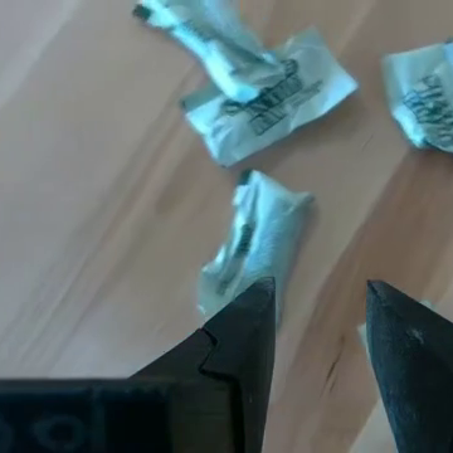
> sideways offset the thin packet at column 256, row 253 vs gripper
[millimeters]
Centering the tool tip on the thin packet at column 256, row 253 calls for a sideways translation of 22 millimetres to the left.
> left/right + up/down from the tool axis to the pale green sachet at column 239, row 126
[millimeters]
You point straight at the pale green sachet at column 239, row 126 after moving 28 millimetres to the left and 40 millimetres up.
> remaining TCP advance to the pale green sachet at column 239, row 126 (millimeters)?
The axial distance from the jaws to the pale green sachet at column 239, row 126 is 57 millimetres.
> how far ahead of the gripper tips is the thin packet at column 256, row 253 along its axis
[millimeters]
Projected onto the approach axis, the distance from the fingertips to the thin packet at column 256, row 253 comes to 42 millimetres.
